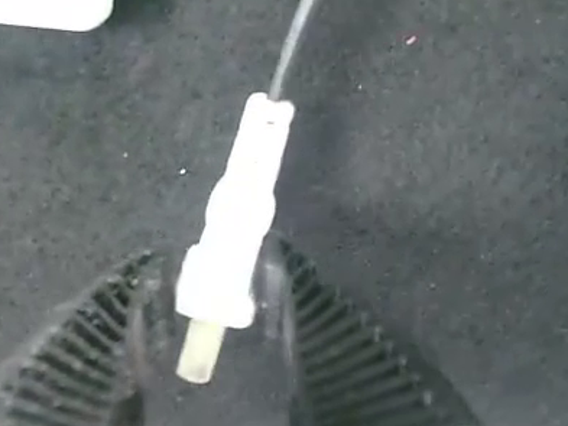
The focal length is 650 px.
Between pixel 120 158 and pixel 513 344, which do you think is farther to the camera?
pixel 513 344

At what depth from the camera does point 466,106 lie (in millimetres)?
143

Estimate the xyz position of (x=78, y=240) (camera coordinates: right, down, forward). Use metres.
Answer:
(-0.045, 0.006, 0.143)

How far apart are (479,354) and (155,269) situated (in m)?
0.087

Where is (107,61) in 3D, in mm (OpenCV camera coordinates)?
(-36, -31, 131)

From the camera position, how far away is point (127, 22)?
5.06 inches

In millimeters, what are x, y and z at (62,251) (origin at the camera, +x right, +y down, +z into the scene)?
(-49, 9, 144)

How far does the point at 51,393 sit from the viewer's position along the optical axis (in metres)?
0.091

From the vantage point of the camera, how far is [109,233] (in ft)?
0.471

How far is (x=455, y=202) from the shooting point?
5.93 inches

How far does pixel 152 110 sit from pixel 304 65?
0.033 metres

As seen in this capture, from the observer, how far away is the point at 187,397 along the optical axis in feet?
0.526

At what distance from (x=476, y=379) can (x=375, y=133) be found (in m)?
0.068

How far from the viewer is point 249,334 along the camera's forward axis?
6.15 inches

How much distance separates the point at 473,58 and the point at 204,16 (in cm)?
5.7

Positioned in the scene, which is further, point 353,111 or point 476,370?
point 476,370

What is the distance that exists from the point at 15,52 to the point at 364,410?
95 millimetres

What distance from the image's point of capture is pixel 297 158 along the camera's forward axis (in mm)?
143

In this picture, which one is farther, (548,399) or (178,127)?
(548,399)

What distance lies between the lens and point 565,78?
143 mm
